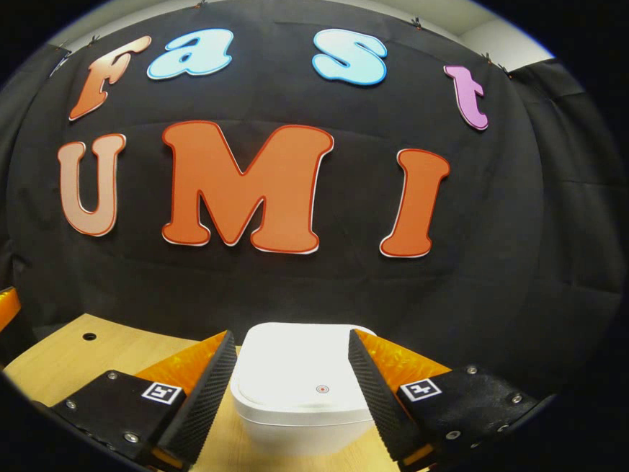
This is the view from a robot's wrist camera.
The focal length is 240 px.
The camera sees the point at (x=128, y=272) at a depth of 0.458 m.
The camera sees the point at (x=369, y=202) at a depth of 0.513 m.
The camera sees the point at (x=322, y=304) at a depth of 0.564 m.
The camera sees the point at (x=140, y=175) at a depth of 0.409 m.
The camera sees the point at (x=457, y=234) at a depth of 0.575 m.
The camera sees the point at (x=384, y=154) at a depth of 0.490 m.
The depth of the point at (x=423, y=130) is 0.490 m.
